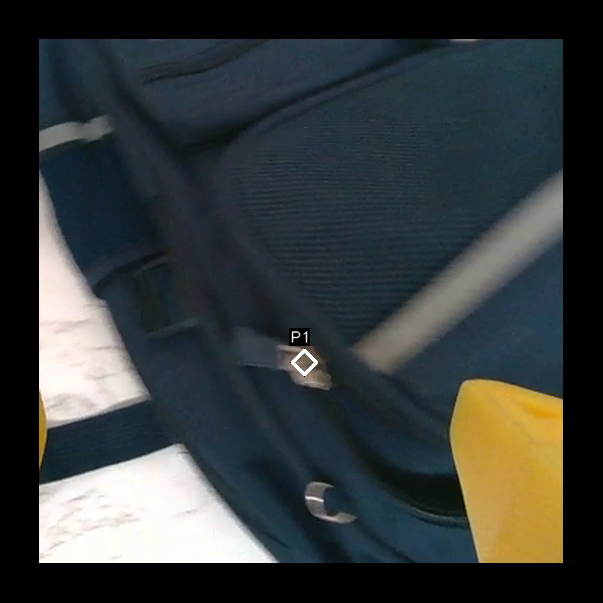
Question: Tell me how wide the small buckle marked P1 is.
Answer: About 1.5 centimeters across.

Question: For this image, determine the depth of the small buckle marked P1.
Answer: I'd say 17.9 centimeters.

